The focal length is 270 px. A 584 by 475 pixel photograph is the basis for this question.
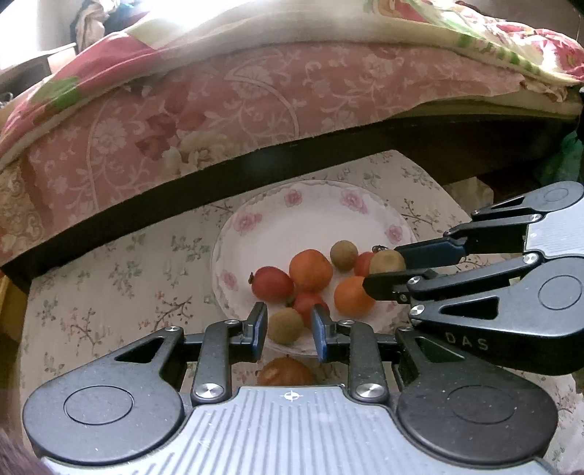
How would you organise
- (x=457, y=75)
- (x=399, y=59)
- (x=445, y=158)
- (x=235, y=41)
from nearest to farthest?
(x=235, y=41) → (x=399, y=59) → (x=457, y=75) → (x=445, y=158)

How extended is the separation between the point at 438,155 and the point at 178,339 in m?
0.482

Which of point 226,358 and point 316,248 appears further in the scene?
point 316,248

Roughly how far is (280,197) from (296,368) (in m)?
0.178

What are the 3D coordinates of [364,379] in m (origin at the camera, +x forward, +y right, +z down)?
(0.064, 0.019, 0.035)

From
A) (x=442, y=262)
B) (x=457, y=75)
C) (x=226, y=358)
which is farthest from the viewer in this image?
(x=457, y=75)

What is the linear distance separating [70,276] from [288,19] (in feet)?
1.326

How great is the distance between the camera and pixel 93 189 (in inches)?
9.79

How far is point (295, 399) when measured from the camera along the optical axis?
0.056 metres

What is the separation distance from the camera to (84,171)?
0.236 m

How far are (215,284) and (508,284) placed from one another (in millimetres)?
202

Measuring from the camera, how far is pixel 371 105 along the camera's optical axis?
0.982 feet

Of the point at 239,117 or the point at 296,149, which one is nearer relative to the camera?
the point at 239,117

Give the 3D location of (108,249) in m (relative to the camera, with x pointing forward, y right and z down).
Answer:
(0.290, -0.231, 0.003)

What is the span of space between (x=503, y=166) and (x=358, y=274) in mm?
626

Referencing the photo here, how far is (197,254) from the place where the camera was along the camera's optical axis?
0.280m

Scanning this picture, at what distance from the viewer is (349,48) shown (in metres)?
0.269

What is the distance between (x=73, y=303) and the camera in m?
0.242

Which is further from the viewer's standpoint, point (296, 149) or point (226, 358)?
point (296, 149)

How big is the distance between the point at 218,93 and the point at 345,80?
14.8 centimetres

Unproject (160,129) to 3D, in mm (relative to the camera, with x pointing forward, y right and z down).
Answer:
(245, -138, -123)

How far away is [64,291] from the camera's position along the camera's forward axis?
0.826 ft

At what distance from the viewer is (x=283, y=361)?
17.6 centimetres
